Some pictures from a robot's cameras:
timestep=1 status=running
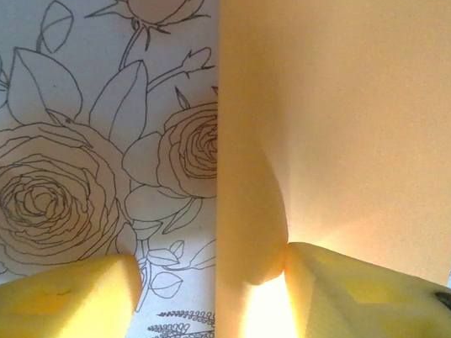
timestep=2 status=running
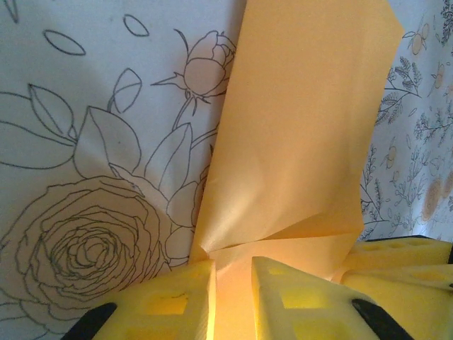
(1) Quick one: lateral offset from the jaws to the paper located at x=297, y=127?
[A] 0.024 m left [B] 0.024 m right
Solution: B
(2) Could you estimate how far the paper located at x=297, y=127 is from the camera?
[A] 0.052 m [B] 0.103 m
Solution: B
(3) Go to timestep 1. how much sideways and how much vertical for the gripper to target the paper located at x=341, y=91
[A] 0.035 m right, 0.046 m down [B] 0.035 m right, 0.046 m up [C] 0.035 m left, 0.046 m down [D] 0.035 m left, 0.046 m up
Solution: B
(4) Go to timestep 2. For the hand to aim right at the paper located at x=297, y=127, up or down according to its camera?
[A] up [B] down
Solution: A
